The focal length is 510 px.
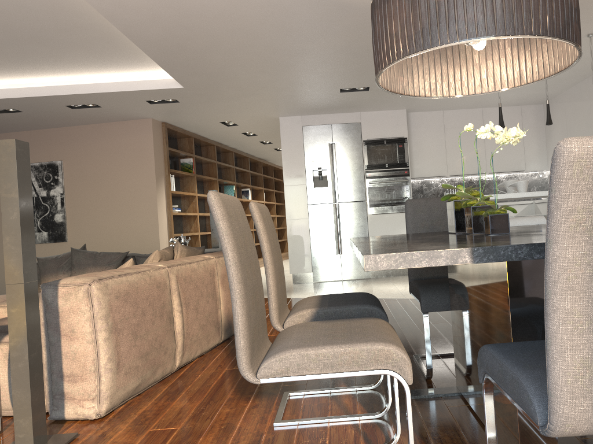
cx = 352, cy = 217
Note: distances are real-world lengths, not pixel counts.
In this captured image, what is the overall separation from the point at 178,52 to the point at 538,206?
5377 mm

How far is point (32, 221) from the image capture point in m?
2.12

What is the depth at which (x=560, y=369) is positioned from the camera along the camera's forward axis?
947 millimetres

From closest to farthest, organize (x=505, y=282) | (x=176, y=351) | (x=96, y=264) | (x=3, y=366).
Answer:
(x=505, y=282) < (x=3, y=366) < (x=176, y=351) < (x=96, y=264)

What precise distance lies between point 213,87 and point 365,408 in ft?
14.8

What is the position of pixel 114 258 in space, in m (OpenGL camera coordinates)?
(-2.11, -0.37, -4.52)

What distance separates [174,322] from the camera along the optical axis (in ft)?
10.1

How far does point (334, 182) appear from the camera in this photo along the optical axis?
766cm

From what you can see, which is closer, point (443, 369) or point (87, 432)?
point (87, 432)

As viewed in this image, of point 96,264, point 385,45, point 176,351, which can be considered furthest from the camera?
point 96,264

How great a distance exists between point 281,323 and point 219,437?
1.69 feet

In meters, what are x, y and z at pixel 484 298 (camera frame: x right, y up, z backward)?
(0.48, -0.30, -1.86)

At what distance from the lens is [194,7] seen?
12.3ft

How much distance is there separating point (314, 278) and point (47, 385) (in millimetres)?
5243

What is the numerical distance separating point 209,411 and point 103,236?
563 cm

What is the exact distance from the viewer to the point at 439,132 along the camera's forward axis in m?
7.92

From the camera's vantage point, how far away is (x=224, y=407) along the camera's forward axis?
243cm

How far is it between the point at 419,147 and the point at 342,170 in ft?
4.23

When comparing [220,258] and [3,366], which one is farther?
[220,258]

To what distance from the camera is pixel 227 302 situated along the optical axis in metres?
3.85

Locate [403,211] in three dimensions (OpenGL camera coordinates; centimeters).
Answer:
(77, 8, -763)

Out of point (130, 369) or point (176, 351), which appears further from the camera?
point (176, 351)

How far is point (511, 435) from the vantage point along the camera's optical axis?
5.44 feet
